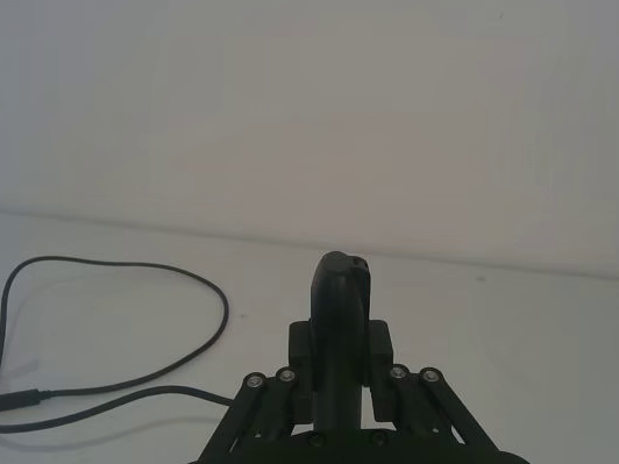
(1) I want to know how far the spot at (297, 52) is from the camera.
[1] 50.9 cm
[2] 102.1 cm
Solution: [1] 50.9 cm
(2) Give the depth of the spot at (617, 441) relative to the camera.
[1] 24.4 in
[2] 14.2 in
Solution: [2] 14.2 in
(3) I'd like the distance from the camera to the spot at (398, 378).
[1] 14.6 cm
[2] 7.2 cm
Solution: [1] 14.6 cm
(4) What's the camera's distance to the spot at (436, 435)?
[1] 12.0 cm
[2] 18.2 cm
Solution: [1] 12.0 cm
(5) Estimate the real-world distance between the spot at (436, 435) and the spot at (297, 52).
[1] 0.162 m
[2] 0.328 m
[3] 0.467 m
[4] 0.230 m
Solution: [3] 0.467 m
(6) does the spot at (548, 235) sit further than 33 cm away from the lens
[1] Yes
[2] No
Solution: [1] Yes
